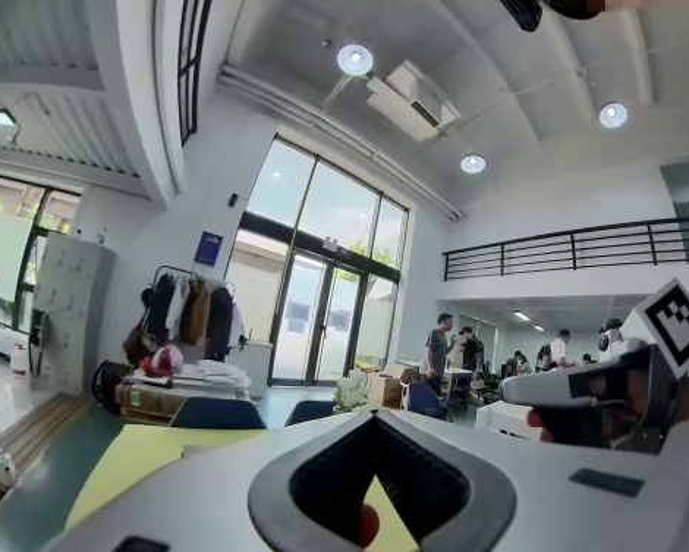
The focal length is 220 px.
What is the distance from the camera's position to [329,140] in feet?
13.544

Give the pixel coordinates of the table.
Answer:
[154,460]

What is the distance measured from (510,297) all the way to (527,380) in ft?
15.806

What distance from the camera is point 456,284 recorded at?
16.124ft

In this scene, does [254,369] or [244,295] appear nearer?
[254,369]

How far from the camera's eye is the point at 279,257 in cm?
377.7

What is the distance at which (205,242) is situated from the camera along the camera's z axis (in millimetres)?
2930

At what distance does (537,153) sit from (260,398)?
7.437m

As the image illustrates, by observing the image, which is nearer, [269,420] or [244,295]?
[269,420]

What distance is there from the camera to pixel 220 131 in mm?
3141

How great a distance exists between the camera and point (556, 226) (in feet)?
10.636

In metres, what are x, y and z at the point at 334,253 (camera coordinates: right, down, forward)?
(-0.184, -0.439, 4.274)

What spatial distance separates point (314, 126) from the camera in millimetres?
3820

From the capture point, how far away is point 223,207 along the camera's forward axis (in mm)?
3112

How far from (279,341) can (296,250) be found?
1.597m

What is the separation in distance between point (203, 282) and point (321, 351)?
2.310 m

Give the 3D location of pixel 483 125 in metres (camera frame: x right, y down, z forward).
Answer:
(2.964, -3.481, 3.966)
